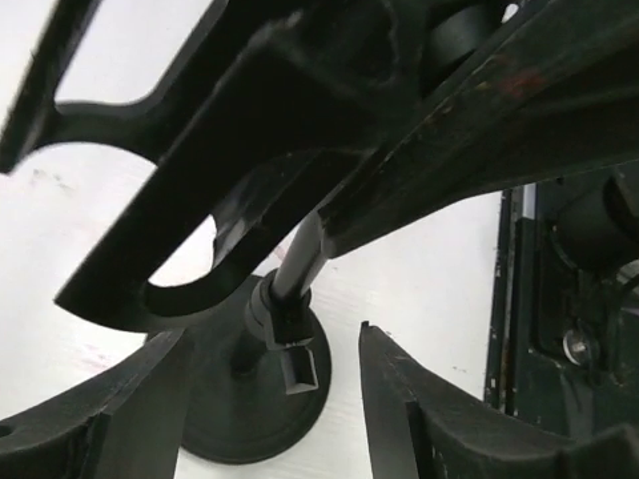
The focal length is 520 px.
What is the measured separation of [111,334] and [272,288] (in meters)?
0.161

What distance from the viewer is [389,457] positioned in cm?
10.2

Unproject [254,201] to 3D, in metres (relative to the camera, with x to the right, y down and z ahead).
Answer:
(-0.010, -0.006, 0.080)

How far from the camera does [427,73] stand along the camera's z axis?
78 millimetres

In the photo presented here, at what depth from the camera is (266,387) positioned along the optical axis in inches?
12.05

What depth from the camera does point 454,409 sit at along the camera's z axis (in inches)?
3.38

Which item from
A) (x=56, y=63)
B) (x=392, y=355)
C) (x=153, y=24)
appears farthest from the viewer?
(x=153, y=24)

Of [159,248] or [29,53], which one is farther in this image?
[29,53]

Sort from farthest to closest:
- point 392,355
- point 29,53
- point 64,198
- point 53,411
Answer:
point 29,53, point 64,198, point 392,355, point 53,411

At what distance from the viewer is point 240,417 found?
29.4 cm

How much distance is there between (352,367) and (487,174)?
258mm

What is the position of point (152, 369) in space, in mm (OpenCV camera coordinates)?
(-35, 27, 107)

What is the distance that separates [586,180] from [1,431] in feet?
1.555

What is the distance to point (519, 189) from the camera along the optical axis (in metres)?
0.444

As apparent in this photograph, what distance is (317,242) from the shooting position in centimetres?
15.0

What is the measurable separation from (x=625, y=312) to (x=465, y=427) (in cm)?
40.7

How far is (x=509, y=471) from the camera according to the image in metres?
0.045

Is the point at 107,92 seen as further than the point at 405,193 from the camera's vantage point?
Yes

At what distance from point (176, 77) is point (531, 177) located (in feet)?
0.221

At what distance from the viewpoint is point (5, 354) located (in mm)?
281

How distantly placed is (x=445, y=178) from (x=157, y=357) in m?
0.073

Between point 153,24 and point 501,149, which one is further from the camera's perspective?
point 153,24

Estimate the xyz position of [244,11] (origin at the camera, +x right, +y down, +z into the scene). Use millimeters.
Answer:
(-10, -30, 69)
